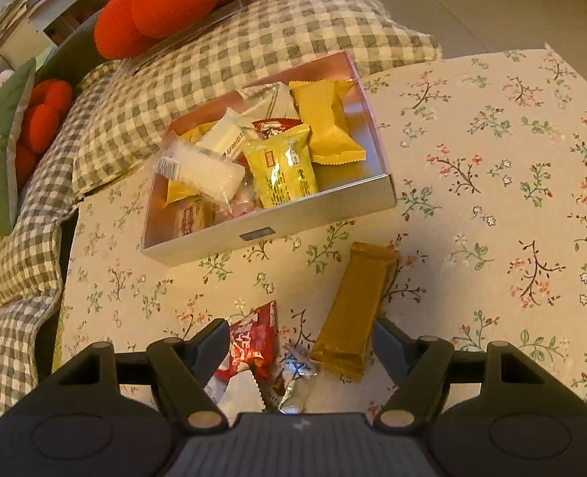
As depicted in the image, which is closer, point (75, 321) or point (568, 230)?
point (568, 230)

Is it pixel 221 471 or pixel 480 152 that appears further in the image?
pixel 480 152

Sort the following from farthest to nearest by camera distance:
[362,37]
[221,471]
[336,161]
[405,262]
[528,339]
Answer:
1. [362,37]
2. [336,161]
3. [405,262]
4. [528,339]
5. [221,471]

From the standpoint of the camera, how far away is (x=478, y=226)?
0.237m

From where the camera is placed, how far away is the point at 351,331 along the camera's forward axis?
0.756 ft

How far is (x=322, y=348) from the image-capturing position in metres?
0.233

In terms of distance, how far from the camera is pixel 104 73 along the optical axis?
635mm

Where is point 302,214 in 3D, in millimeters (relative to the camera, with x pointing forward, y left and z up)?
(271, -7, 20)

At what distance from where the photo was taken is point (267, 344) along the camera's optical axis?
0.246 meters

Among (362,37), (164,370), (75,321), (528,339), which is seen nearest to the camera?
(164,370)

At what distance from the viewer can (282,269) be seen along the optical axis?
289 millimetres

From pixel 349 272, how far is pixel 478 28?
1094mm

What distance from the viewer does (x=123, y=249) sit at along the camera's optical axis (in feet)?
1.272

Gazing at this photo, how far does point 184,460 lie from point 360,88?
0.327 m

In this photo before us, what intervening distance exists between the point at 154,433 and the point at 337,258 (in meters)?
0.232

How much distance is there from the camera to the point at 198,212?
32.8 cm

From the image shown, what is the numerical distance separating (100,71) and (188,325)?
71.6 centimetres

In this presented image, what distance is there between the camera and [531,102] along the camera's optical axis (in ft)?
0.861

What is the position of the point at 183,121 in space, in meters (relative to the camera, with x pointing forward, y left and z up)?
(0.397, 0.146, 0.156)

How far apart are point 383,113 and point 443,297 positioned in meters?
0.204

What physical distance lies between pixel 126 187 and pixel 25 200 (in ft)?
0.875

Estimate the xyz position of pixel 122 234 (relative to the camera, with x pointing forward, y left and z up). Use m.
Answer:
(0.401, 0.232, 0.007)

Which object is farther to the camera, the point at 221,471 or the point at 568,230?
the point at 568,230
